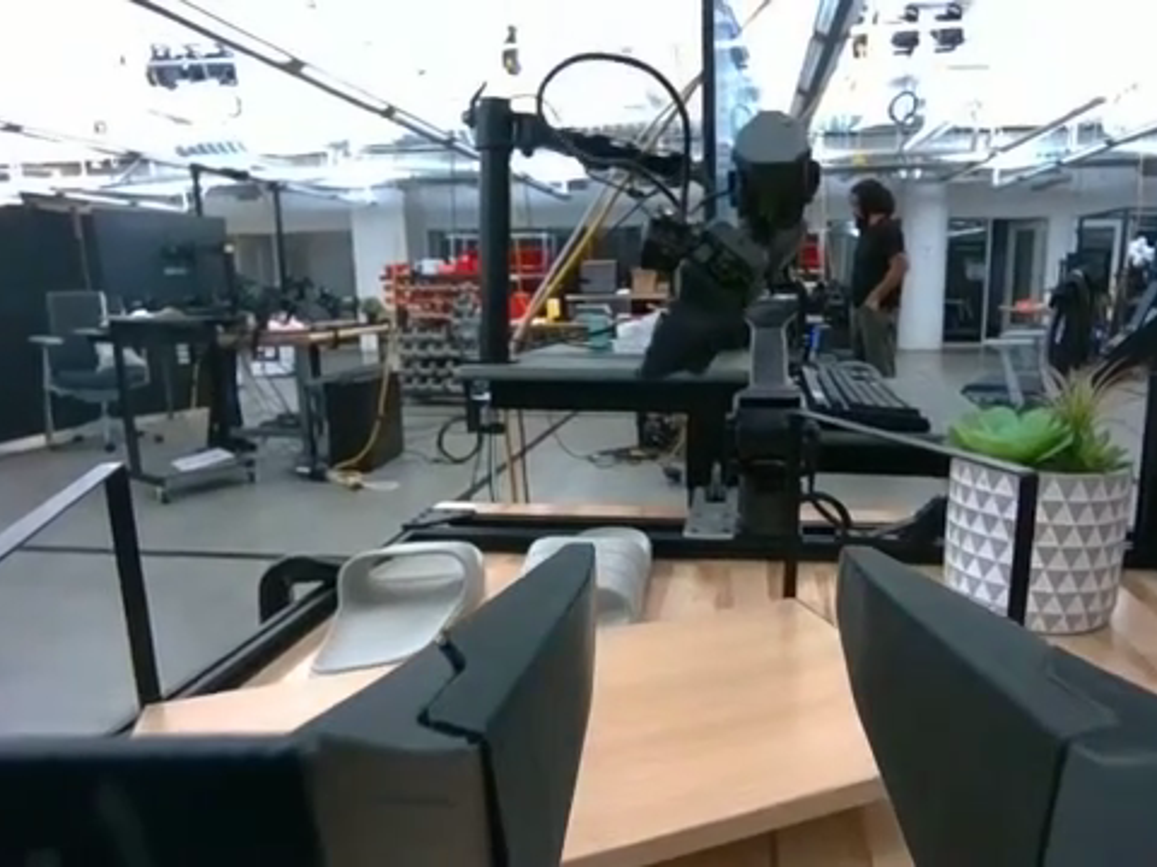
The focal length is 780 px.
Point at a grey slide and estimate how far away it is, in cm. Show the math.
Position in the image: (408, 586)
Endpoints: (336, 614), (483, 588)
Apparent span = sqrt((483 - 336)^2 + (614 - 588)^2) = 149 px
True span ≈ 10.9 cm
Depth = focal length * true span / apparent span = 780 * 10.9 / 149 = 57.1 cm
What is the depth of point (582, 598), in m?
0.089
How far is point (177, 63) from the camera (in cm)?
411.1
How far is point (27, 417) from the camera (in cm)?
378.3
